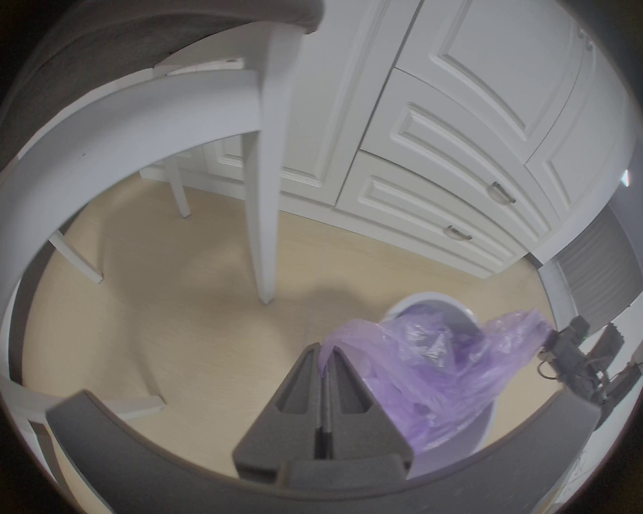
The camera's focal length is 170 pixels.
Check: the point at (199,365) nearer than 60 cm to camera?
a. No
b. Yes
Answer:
b
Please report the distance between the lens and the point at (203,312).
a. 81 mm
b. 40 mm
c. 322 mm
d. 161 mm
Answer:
c
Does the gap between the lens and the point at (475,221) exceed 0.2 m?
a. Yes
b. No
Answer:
a
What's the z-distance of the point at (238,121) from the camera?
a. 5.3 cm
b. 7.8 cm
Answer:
b
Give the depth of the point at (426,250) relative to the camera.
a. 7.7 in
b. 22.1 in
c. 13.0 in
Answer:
b
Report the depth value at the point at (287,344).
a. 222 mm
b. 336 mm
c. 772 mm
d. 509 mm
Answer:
b
